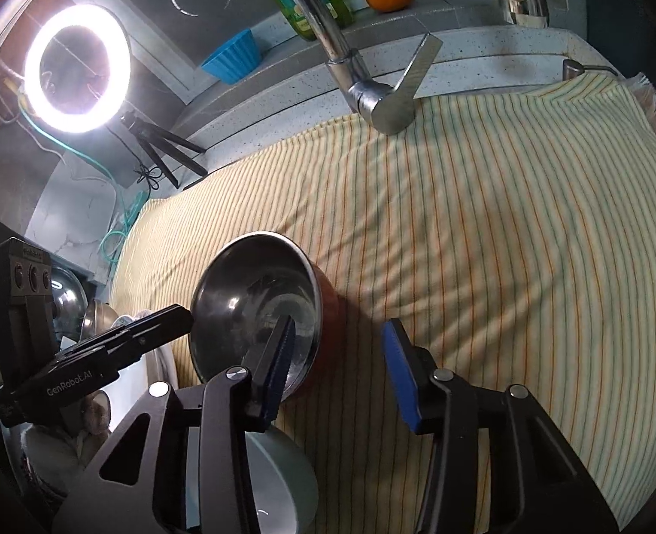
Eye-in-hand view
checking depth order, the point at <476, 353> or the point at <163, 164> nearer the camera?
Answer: the point at <476, 353>
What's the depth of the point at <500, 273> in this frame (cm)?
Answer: about 13.7 centimetres
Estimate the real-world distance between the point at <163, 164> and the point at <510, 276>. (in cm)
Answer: about 56.8 centimetres
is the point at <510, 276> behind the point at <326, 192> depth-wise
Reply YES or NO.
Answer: NO
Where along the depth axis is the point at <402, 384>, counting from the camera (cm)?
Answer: about 8.4 centimetres
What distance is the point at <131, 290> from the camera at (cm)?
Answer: about 37.3 centimetres
